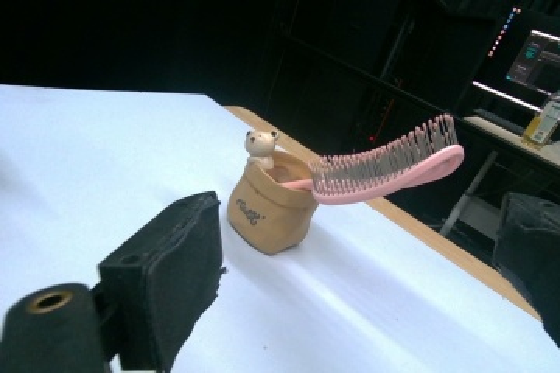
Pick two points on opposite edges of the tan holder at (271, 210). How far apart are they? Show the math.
Actual size ≈ 10.1 cm
Edges: (252, 246), (296, 157)
Size in the image = √((296 − 252)² + (246 − 157)²) = 99 px
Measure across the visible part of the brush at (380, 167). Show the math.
Actual size ≈ 10.8 cm
Edges: (312, 191), (456, 141)
Size in the image = √((456 − 312)² + (191 − 141)²) = 152 px
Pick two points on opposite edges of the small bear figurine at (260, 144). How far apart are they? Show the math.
Actual size ≈ 2.8 cm
Edges: (257, 163), (263, 133)
Size in the image = √((263 − 257)² + (163 − 133)²) = 31 px
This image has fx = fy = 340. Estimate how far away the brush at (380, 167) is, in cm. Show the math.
Distance = focal length × actual size ÷ size in the image = 340 × 10.8 ÷ 152 = 24.2 cm
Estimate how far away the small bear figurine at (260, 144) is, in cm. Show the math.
Distance = focal length × actual size ÷ size in the image = 340 × 2.8 ÷ 31 = 30.7 cm
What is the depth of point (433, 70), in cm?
175.0
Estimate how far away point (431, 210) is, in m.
2.032
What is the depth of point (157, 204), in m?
0.328
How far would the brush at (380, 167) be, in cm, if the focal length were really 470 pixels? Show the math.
Distance = focal length × actual size ÷ size in the image = 470 × 10.8 ÷ 152 = 33.4 cm
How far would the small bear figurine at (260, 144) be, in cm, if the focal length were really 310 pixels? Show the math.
Distance = focal length × actual size ÷ size in the image = 310 × 2.8 ÷ 31 = 28.0 cm
